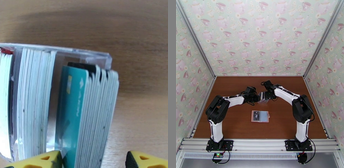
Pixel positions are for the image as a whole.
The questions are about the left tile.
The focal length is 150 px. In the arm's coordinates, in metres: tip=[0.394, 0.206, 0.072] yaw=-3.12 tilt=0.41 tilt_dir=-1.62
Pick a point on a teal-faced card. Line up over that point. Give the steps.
Teal-faced card: pixel (70, 118)
Going straight down, the gripper lands at: (103, 152)
Error right in the image ≈ -0.019 m
Error up in the image ≈ 0.027 m
Image right, in the arm's axes = (cos(yaw), sin(yaw)) = (cos(-3.12), sin(-3.12)) = (-1.000, -0.022)
Image up, in the arm's axes = (-sin(yaw), cos(yaw)) = (0.022, -1.000)
Move = error right × image right + error up × image up = -0.019 × (-1.000, -0.022) + 0.027 × (0.022, -1.000) = (0.020, -0.027) m
Target = tip + move = (0.394, 0.206) + (0.020, -0.027) = (0.414, 0.179) m
Distance to move = √(0.020² + (-0.027)²) = 0.034 m
Lined up before moving (within 0.02 m)? 0.034 ≥ 0.02, so no
